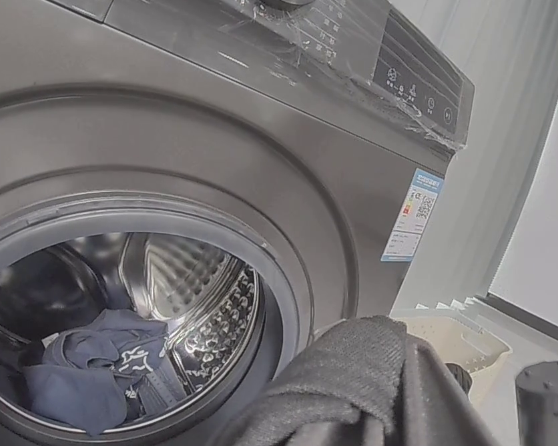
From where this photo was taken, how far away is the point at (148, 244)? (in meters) around 0.552 meters
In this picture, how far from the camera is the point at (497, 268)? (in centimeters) around 216.6 centimeters
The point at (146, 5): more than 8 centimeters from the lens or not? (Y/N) Y
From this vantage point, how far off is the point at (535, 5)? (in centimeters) around 129.0 centimeters
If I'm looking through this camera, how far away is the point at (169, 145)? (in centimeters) around 22.8 centimeters
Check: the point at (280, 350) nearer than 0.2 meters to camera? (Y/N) N
